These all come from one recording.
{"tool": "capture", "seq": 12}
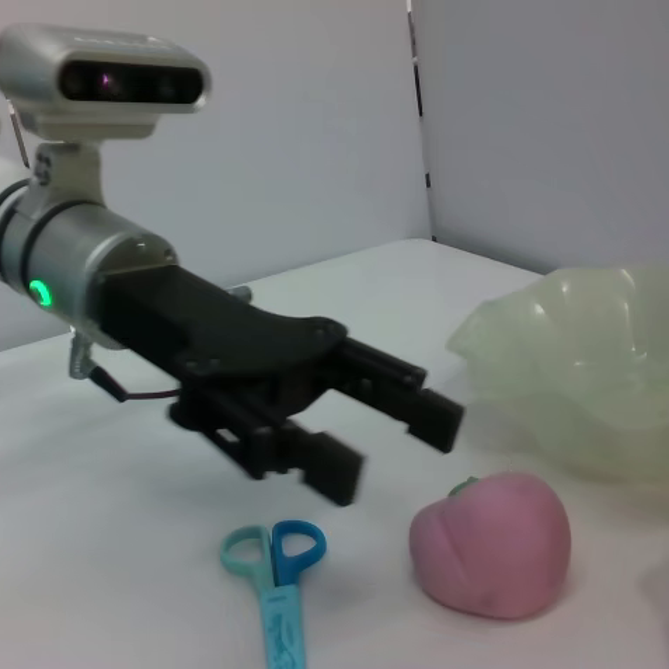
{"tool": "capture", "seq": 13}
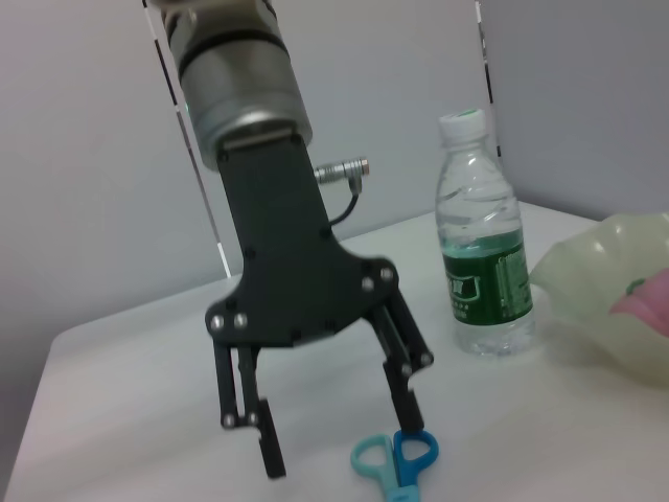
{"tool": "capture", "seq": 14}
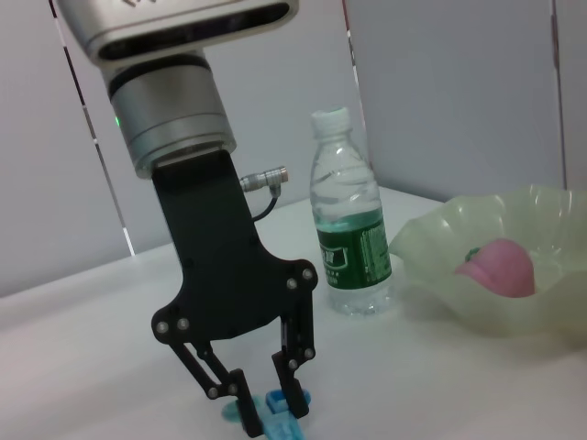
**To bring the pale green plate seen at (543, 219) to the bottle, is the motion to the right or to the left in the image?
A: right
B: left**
B

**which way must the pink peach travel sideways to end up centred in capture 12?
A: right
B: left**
B

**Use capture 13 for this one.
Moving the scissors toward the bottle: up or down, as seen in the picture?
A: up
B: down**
A

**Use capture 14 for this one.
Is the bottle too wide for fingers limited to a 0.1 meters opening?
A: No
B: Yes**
A

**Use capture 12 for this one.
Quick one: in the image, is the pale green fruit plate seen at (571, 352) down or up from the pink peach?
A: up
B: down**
A

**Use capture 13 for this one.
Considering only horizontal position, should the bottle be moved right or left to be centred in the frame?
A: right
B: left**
B

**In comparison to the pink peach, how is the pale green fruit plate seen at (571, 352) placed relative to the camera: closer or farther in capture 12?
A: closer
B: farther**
B

